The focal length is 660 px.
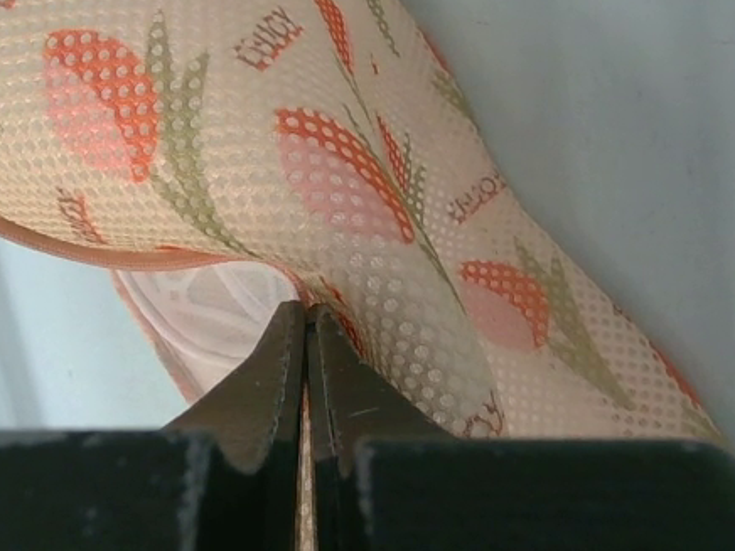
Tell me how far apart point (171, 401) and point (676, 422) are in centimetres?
28.1

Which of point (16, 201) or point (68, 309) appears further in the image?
point (68, 309)

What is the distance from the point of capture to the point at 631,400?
0.591 feet

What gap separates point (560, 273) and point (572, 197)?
24mm

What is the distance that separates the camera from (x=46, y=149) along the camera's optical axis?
12.8cm

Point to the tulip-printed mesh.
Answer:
(187, 83)

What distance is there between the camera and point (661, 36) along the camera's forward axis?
17.1 centimetres

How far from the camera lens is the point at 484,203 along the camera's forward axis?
188 millimetres

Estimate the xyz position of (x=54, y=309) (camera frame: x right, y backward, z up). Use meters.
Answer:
(-0.222, -0.456, -0.023)

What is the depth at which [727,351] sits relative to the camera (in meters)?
0.183

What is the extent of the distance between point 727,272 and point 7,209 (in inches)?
6.92

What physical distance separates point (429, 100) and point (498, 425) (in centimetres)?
9.1

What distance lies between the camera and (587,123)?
0.189 metres

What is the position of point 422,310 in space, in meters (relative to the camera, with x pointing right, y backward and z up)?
(0.010, -0.131, -0.006)

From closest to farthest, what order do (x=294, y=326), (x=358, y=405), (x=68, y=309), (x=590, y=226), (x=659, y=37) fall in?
(x=358, y=405) → (x=294, y=326) → (x=659, y=37) → (x=590, y=226) → (x=68, y=309)

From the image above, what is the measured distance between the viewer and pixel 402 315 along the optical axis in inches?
5.14

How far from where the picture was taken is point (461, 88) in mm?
210

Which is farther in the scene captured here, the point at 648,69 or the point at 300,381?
the point at 648,69
